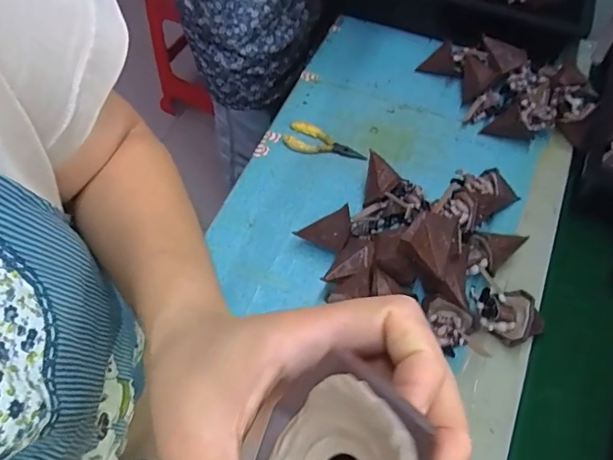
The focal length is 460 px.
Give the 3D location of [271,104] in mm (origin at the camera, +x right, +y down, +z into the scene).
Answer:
(-81, -297, 1089)

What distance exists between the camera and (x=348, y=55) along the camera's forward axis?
0.827 metres

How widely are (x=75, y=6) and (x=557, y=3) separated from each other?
85.2cm

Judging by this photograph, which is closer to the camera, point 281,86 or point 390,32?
point 390,32

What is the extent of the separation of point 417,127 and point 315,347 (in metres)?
0.638

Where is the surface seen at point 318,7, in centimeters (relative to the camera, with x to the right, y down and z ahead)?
(2.4, -43.9, 91.3)

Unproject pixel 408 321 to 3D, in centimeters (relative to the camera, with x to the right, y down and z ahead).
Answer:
(3.4, 3.0, 15.3)

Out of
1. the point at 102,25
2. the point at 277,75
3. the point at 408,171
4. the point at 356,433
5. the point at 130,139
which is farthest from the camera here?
the point at 277,75

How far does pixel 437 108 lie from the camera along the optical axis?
2.481ft

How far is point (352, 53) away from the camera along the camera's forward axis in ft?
2.717

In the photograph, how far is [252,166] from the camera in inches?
27.35

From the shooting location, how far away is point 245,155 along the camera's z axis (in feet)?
3.845

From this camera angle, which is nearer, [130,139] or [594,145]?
[130,139]

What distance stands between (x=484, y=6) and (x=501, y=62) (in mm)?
102

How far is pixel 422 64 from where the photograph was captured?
80.3 cm

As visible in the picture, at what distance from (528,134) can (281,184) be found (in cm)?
38.4

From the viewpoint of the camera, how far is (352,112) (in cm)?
75.3

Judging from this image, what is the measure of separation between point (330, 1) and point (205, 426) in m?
0.888

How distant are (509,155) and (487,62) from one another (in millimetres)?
154

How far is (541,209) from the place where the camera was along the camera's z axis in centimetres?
67.0

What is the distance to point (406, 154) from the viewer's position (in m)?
0.725

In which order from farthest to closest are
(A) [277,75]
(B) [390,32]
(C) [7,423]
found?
(A) [277,75]
(B) [390,32]
(C) [7,423]

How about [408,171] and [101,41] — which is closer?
[101,41]
